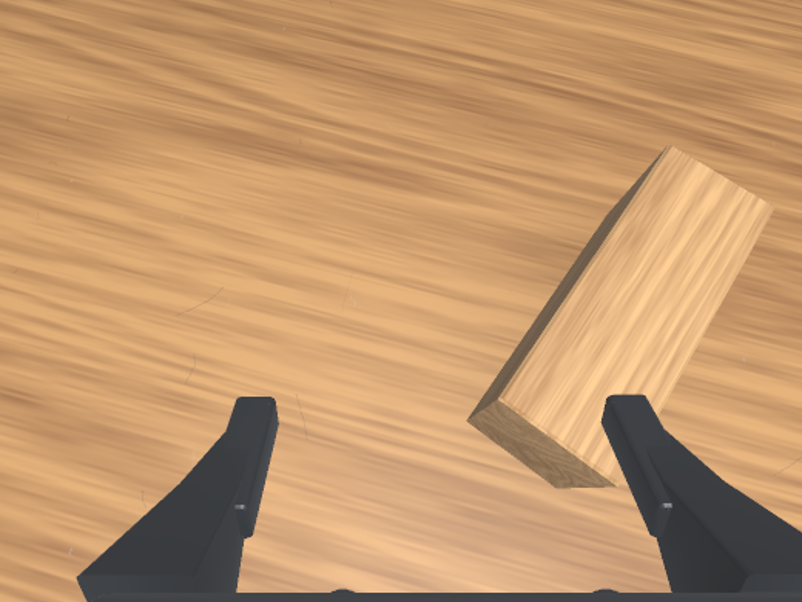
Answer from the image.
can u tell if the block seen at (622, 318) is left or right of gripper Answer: Right.
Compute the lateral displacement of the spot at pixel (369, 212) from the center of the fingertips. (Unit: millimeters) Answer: Left: 19 mm.
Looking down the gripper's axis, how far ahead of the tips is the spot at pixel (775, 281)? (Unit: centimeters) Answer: 8.8 cm.
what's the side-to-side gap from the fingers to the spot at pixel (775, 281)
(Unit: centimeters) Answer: Right: 13.1 cm.
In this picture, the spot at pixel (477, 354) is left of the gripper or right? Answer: Right.
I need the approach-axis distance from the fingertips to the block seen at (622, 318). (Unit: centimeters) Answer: 3.1 cm.
